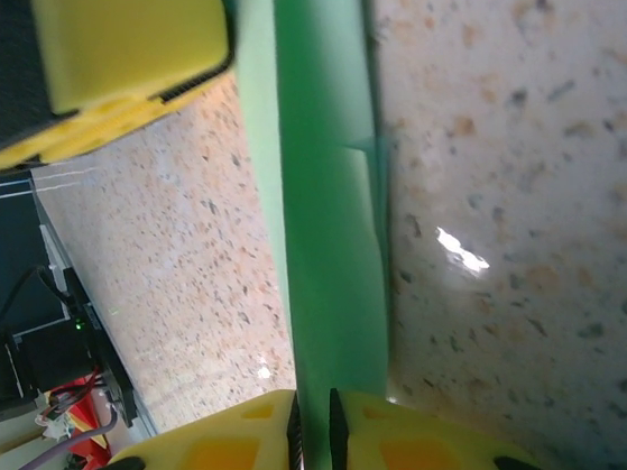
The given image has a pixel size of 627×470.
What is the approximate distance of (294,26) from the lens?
0.08 metres

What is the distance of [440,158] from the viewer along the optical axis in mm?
70

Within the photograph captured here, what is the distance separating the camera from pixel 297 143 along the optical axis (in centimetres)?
8.1

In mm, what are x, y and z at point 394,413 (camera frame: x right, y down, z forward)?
(14, 31, 76)

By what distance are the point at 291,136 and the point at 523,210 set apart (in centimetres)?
4.1

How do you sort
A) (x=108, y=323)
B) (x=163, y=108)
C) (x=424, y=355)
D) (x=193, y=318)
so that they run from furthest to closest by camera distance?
(x=108, y=323) → (x=193, y=318) → (x=163, y=108) → (x=424, y=355)

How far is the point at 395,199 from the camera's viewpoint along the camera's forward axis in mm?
80

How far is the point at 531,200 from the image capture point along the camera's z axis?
6.1cm

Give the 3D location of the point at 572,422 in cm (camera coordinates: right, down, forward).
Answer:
(3.8, 2.8, 6.4)

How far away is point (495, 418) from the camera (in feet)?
0.24

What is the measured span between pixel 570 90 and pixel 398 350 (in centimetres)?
5.7

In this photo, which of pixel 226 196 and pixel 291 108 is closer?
pixel 291 108

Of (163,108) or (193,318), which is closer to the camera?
(163,108)

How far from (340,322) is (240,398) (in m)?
0.10

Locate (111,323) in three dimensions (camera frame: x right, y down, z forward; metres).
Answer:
(-0.180, 0.079, 0.387)

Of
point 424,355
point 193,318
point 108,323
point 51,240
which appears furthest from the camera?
point 51,240

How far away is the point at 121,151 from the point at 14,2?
5.74 inches

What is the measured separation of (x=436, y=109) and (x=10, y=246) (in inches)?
29.23

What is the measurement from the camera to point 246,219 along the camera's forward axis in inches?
5.05

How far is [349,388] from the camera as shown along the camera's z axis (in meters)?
0.09

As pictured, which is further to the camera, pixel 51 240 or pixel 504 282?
pixel 51 240

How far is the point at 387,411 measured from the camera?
0.254 feet

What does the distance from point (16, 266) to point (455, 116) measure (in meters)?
0.77
